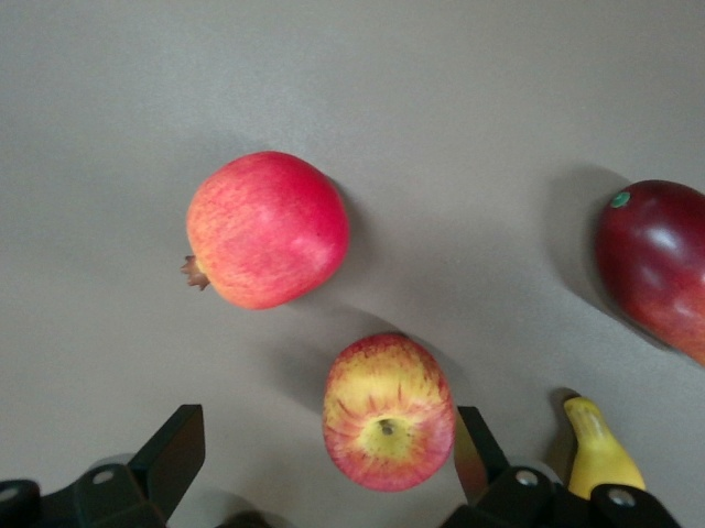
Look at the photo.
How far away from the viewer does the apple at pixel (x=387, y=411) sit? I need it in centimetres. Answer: It's about 19.9 cm away.
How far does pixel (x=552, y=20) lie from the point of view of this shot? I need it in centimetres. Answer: That's 22.8 cm.
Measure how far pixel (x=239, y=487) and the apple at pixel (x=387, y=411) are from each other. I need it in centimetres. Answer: I get 14.5 cm.
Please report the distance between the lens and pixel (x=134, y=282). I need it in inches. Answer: Roughly 10.3 in.
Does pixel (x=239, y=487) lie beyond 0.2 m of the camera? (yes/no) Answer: Yes
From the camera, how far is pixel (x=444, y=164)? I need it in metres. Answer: About 0.242 m from the camera.
